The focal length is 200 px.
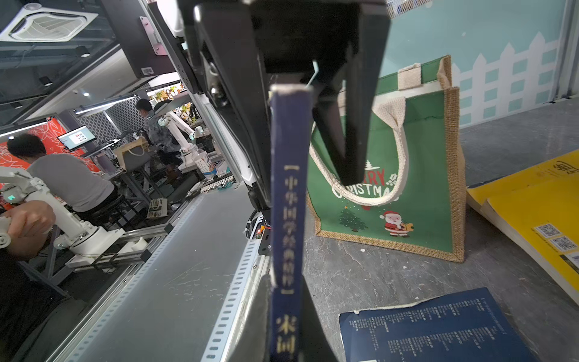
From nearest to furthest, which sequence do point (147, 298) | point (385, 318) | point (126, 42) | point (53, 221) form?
point (385, 318) → point (147, 298) → point (126, 42) → point (53, 221)

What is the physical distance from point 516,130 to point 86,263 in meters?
1.330

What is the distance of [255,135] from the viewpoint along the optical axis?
0.096 meters

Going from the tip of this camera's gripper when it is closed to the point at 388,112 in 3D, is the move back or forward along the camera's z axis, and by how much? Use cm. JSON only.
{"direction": "forward", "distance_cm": 15.2}

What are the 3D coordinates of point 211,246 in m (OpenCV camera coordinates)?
(-0.206, 0.189, 0.570)

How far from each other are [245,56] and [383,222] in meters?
0.346

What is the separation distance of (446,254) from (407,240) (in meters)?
0.054

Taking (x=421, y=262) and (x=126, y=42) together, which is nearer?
(x=421, y=262)

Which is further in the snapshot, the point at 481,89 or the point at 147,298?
the point at 481,89

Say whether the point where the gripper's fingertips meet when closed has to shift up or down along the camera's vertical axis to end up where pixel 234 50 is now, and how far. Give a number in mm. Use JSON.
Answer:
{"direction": "up", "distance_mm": 101}

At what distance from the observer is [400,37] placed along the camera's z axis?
21.75 inches

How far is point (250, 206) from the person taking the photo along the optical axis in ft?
2.172

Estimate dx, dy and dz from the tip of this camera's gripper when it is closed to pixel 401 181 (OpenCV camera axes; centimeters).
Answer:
(15.4, -4.3, 17.2)

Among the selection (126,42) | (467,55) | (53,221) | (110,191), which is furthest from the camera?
(110,191)

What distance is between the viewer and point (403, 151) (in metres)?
0.253

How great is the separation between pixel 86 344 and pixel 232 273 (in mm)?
364

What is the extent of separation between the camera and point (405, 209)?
12.38 inches

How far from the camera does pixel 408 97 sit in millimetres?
237

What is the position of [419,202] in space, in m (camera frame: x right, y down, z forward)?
(0.198, 0.038, 0.297)

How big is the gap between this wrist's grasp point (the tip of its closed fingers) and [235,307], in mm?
358

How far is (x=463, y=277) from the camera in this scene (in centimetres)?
28.5

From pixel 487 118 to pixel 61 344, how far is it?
1.281 m

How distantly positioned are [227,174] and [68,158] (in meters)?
2.081

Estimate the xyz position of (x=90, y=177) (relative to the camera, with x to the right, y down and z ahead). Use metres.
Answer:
(-2.004, 0.025, 2.086)

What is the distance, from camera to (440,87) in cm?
22.8

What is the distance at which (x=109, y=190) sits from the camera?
87.51 inches

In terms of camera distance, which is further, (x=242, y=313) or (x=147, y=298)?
(x=147, y=298)
